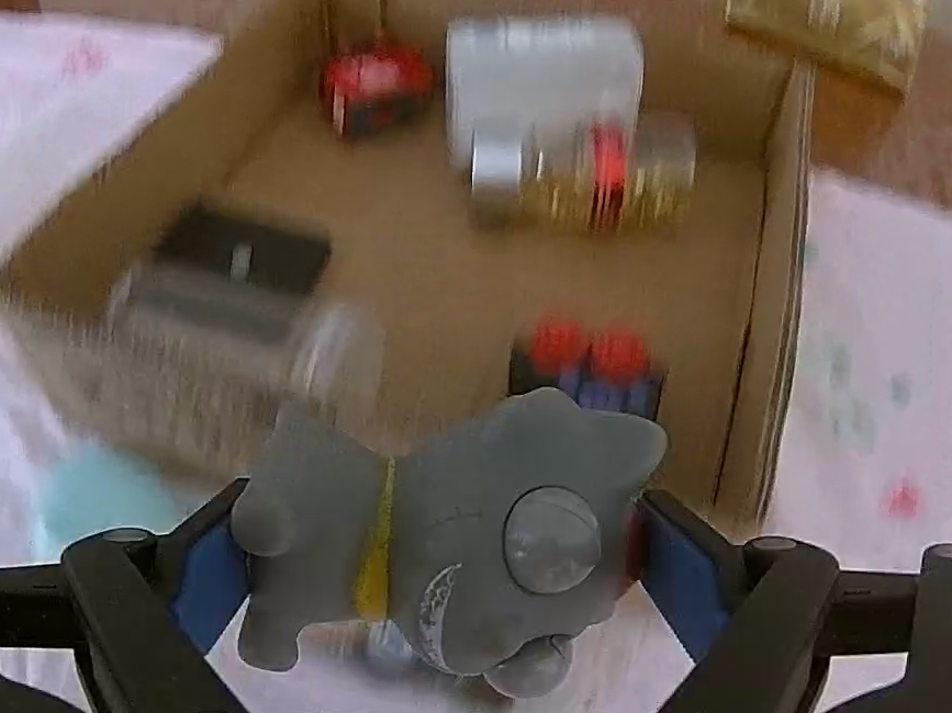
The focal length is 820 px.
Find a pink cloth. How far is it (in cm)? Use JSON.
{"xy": [948, 407], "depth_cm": 30.2}
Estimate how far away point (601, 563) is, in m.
0.12
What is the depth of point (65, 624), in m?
0.08
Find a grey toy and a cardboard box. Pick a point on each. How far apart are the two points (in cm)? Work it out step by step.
Grey toy: at (490, 541), depth ≈ 11.6 cm
Cardboard box: at (709, 293), depth ≈ 32.5 cm
Gap in the image plane ≈ 10.8 cm
Depth gap = 32.5 − 11.6 = 20.9 cm
Straight-line distance = √(gap in the image plane² + depth gap²) = √(10.8² + 20.9²) = 23.5 cm
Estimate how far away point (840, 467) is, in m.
0.29
